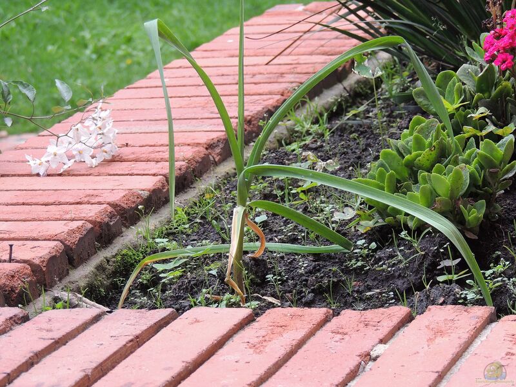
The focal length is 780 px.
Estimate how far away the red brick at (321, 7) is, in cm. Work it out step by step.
Edge pixels: (304, 9), (338, 3)
True span ≈ 20.6 cm
Span in pixels = √((338 - 304)² + (9 - 3)²) = 35 px
Depth = focal length × true span / span in pixels = 780 × 20.6 / 35 = 459.1 cm
